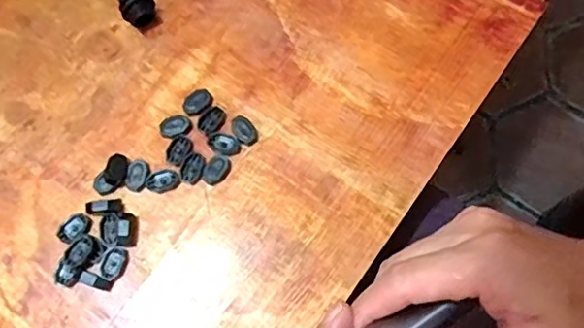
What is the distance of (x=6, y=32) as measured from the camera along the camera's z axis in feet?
1.443

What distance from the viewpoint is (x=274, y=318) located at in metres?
0.382

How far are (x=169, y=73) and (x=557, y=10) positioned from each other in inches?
38.87

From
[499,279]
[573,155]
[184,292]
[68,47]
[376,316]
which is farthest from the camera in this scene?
[573,155]

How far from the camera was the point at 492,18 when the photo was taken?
0.447 metres

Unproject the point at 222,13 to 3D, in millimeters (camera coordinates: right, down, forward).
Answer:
(-53, -115, 446)

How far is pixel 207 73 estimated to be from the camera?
431mm

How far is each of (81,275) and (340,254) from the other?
17.0 centimetres

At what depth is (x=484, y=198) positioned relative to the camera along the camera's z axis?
105.7 centimetres

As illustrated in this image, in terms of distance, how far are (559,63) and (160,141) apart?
977 millimetres

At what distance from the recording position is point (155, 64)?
433 mm

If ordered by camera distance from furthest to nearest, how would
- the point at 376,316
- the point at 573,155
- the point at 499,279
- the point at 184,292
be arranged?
the point at 573,155, the point at 184,292, the point at 376,316, the point at 499,279

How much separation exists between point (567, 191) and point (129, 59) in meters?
0.896

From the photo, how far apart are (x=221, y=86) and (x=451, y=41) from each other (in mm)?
176

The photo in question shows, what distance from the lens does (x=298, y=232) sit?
397 millimetres

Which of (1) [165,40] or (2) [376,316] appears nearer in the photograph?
(2) [376,316]

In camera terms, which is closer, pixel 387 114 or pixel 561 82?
pixel 387 114

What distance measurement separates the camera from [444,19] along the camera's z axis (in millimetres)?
445

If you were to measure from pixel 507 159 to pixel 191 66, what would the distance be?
0.807 m

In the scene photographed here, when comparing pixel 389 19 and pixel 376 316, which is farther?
pixel 389 19

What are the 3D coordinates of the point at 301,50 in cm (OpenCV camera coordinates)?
(0.7, -8.5, 43.7)

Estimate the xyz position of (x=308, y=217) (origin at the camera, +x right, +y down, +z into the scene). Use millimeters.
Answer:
(11, 37, 400)

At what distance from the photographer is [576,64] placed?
1.150 metres
